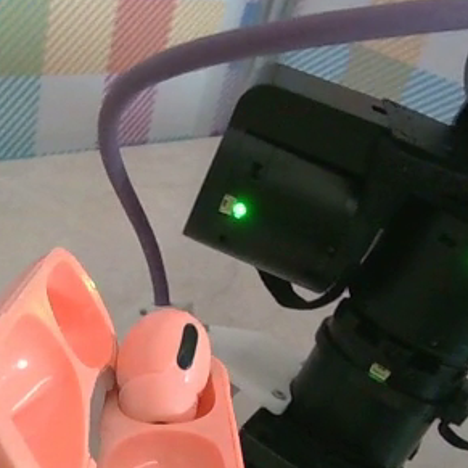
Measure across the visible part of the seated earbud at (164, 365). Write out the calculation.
True size ≈ 1.5 cm
Edges: (116, 365), (209, 365)
Apparent size = 209 - 116 = 93 px
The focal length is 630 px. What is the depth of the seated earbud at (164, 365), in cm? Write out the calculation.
Distance from the camera = focal length · true size / apparent size = 630 · 1.5 / 93 = 10.2 cm
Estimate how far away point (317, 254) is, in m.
0.22
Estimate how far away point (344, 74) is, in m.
0.80
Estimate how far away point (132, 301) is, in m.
0.50
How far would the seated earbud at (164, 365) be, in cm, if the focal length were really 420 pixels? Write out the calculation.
Distance from the camera = focal length · true size / apparent size = 420 · 1.5 / 93 = 6.8 cm
